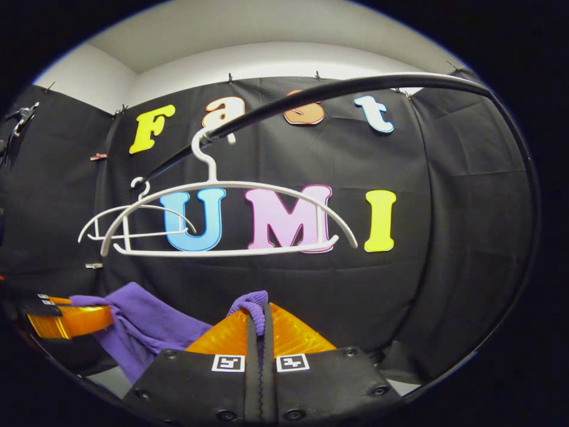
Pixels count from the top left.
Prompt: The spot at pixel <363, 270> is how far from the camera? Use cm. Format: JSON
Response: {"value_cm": 76.1}

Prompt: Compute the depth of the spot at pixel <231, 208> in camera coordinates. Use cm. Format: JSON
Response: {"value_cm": 74.5}

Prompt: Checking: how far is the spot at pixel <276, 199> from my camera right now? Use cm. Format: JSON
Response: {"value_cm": 74.2}

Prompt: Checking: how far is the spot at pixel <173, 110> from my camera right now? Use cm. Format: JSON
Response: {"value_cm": 73.7}

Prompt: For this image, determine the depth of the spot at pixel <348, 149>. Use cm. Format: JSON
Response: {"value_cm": 77.3}

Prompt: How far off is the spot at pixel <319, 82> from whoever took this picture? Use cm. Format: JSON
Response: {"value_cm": 80.1}

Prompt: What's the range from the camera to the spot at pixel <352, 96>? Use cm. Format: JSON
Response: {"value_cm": 78.7}

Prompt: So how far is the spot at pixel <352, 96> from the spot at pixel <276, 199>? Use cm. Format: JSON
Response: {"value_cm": 76.6}

